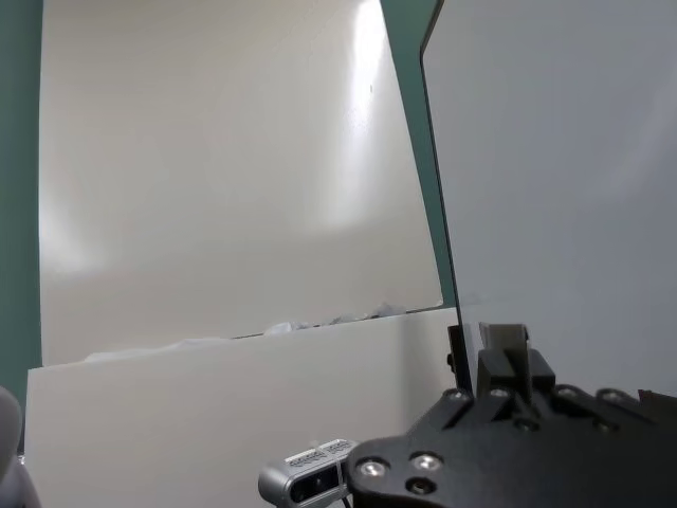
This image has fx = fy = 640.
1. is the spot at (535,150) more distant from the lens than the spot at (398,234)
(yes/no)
No
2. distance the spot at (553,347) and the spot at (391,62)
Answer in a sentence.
That's roughly 1.06 metres.
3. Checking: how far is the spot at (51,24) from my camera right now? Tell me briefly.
1.56 metres from the camera.
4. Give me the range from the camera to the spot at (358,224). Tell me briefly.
1.37 metres from the camera.
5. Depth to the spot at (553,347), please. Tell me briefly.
Roughly 0.57 metres from the viewpoint.
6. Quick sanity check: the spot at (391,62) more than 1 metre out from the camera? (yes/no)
Yes
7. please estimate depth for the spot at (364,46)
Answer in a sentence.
I'd estimate 1.50 metres.
